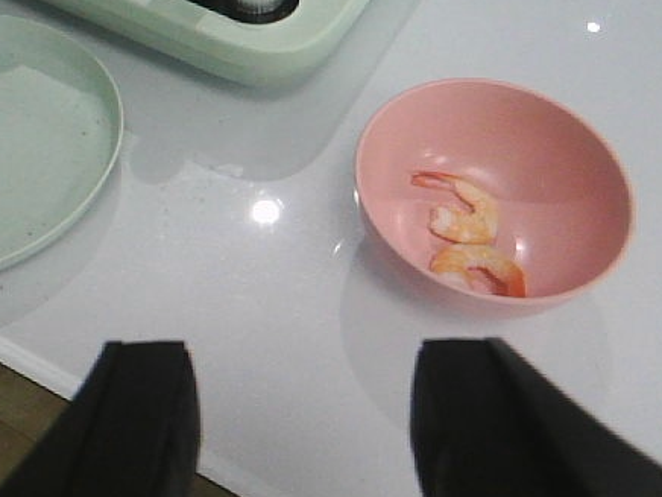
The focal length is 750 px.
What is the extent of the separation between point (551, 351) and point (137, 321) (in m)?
0.207

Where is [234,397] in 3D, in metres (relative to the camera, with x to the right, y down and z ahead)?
(-0.045, 0.070, 0.356)

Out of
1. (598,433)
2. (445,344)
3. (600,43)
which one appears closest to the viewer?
(598,433)

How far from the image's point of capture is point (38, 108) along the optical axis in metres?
0.422

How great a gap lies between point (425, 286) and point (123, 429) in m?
0.259

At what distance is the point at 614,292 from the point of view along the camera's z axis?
16.16 inches

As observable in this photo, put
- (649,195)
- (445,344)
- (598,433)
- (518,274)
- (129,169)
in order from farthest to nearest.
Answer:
(649,195)
(129,169)
(518,274)
(445,344)
(598,433)

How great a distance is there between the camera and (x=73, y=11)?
0.438 meters

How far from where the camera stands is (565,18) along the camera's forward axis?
526mm

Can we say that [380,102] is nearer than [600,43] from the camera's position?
Yes

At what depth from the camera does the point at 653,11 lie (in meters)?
0.543

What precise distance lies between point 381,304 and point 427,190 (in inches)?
2.82

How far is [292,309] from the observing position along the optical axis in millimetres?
384

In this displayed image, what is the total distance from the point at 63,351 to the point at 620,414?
26.7 centimetres

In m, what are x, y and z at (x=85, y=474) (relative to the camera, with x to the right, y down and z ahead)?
(-0.028, 0.026, 0.087)

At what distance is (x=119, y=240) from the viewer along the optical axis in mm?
389

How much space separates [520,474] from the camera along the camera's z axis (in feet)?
0.291

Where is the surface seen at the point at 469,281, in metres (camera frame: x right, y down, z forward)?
(0.070, 0.016, 0.383)

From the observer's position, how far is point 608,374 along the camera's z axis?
1.261 feet

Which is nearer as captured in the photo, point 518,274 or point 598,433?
point 598,433

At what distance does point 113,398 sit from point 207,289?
0.282 metres

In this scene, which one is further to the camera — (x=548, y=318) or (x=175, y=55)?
(x=175, y=55)

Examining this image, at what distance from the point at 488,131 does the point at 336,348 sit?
14.6 cm
